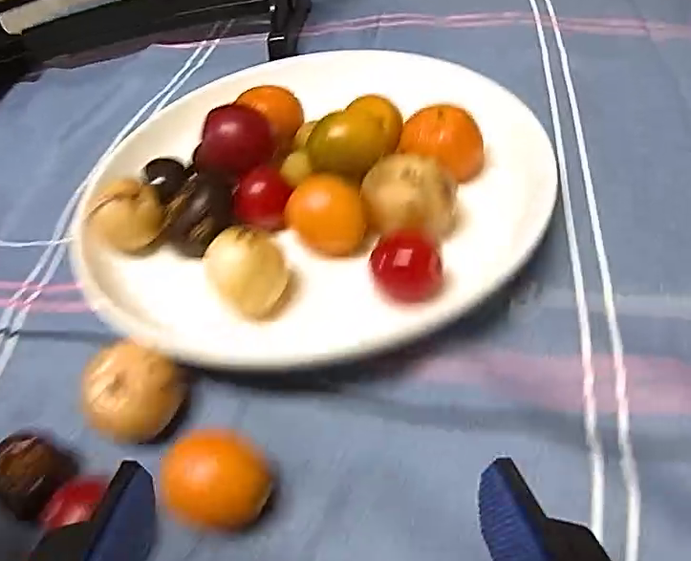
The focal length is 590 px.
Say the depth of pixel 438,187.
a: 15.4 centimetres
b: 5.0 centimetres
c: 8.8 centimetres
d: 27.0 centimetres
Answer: d
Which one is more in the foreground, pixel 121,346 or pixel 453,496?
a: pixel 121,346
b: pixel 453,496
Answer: b
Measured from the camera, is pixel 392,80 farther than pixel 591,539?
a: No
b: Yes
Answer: b
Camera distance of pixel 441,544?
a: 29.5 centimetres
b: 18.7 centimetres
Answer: b
